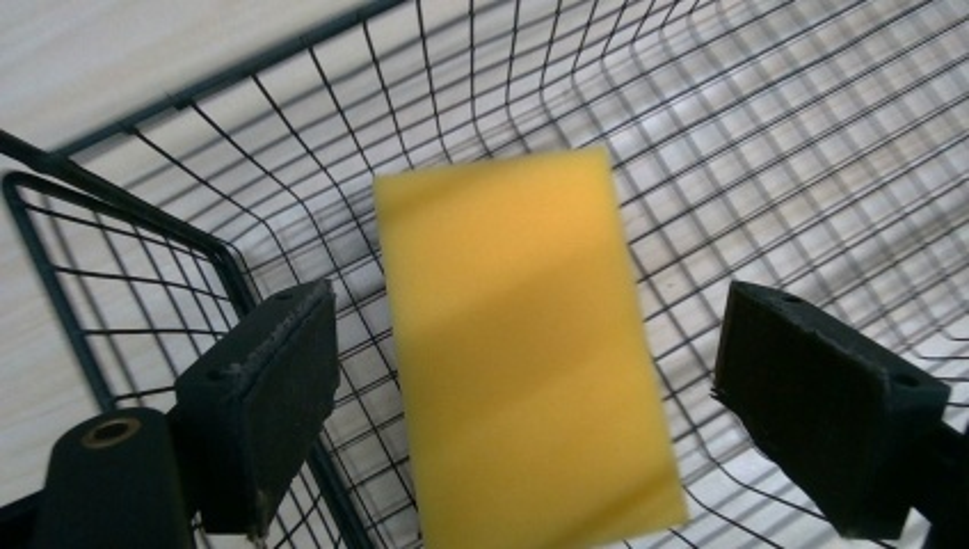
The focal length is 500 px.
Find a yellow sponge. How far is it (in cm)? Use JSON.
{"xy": [542, 463], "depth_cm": 12.7}
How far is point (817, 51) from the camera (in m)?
0.18
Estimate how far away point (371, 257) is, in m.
0.17
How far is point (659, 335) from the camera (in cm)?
16.8
